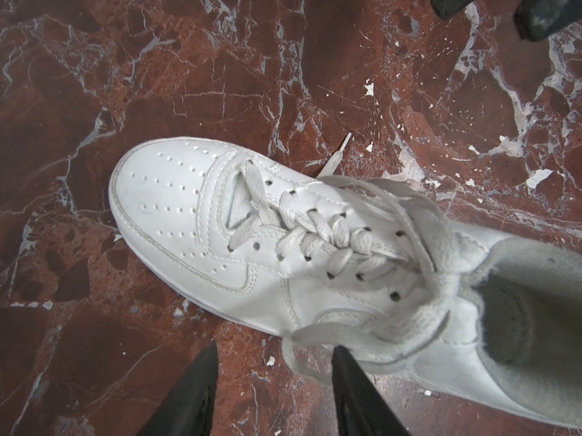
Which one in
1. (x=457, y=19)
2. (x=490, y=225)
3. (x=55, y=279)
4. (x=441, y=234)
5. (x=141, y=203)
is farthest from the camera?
(x=457, y=19)

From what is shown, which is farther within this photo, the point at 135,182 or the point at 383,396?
the point at 383,396

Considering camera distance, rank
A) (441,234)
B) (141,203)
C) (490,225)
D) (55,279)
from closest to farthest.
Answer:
(441,234) → (141,203) → (55,279) → (490,225)

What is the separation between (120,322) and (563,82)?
418mm

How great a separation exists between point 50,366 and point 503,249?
0.269 metres

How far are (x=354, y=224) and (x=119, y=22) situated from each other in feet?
0.830

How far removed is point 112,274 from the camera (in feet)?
0.577

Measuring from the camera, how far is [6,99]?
185 mm

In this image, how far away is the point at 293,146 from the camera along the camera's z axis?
20.8 cm

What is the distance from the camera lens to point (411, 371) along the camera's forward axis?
11.7cm

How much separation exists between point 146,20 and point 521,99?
0.336 metres

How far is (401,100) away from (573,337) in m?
0.181

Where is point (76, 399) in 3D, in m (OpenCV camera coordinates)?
(-0.143, 0.113, 0.162)

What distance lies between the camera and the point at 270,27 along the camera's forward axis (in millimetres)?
223

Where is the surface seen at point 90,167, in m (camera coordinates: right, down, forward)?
(-0.153, -0.036, 0.185)

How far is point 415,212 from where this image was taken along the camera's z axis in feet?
0.344

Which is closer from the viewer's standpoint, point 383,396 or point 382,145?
point 383,396

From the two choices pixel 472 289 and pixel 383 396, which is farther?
pixel 383 396

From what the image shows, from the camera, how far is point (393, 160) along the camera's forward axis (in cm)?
21.6

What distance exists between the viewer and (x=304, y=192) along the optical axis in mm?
128

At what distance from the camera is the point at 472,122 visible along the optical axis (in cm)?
23.0

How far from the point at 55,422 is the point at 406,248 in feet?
0.774

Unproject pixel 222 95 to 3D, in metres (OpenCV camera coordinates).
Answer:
(-0.057, -0.095, 0.207)
